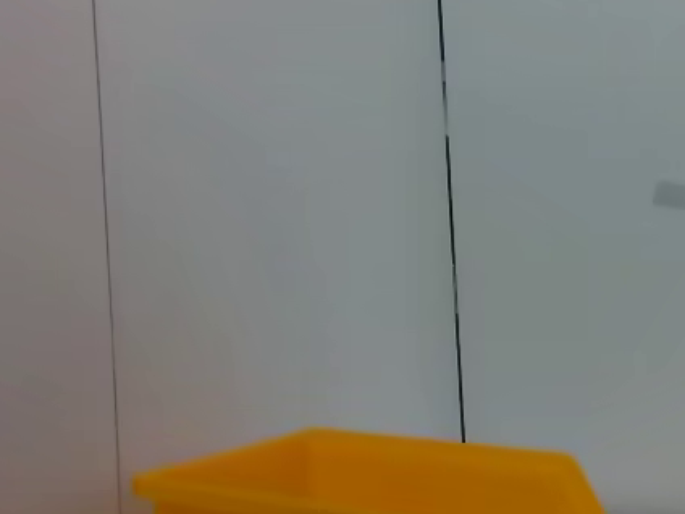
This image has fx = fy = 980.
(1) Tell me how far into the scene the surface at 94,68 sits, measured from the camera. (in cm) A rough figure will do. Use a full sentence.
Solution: The surface at 94,68 has a depth from the camera of 57 centimetres.
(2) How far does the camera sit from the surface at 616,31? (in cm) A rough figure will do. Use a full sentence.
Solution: The camera sees the surface at 616,31 at a depth of 80 centimetres.
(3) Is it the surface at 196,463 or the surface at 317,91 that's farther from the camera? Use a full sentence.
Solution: Ranking the surface at 196,463 and the surface at 317,91 by depth, the farther comes out as the surface at 317,91.
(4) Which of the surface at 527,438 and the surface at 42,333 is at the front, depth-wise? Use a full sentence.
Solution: Comparing the surface at 527,438 and the surface at 42,333, the smaller distance from the camera belongs to the surface at 42,333.
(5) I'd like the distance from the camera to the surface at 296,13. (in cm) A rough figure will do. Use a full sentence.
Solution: The distance from the camera to the surface at 296,13 comes out to 72 centimetres.
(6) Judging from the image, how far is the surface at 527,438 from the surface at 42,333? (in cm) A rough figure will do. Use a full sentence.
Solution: From the surface at 527,438 to the surface at 42,333 it is 48 centimetres.
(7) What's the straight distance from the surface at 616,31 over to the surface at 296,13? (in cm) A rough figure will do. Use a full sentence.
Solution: The actual distance between the surface at 616,31 and the surface at 296,13 is close to 27 centimetres.
